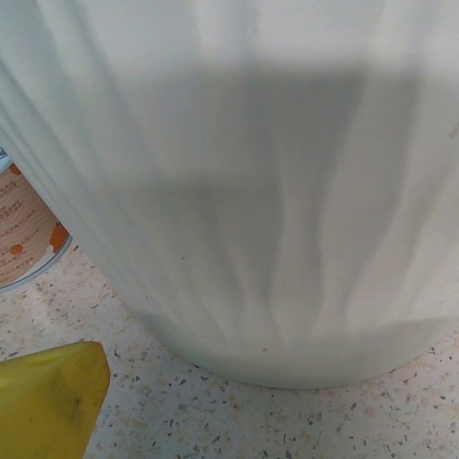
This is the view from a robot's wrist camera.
Query: How far to the side of the end effector does the round container at x=23, y=238 lie? No need to be exact.
Result: 14cm left
Query: Advance the TCP 20cm along its approach direction: would it remain short of the round container at x=23, y=238?
Result: no
